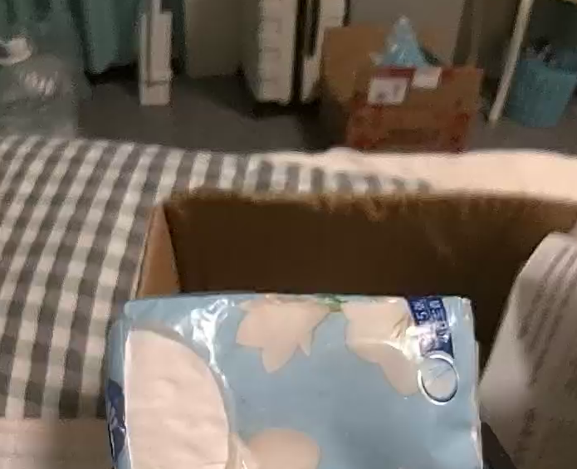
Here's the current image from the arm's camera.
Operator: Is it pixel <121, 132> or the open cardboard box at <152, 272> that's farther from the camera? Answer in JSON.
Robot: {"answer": "pixel <121, 132>"}
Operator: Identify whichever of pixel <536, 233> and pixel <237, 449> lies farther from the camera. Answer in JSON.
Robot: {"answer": "pixel <536, 233>"}
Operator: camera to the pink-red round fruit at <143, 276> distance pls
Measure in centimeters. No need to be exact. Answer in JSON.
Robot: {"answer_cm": null}
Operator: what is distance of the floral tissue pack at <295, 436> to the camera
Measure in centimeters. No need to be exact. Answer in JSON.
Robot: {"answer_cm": 9}
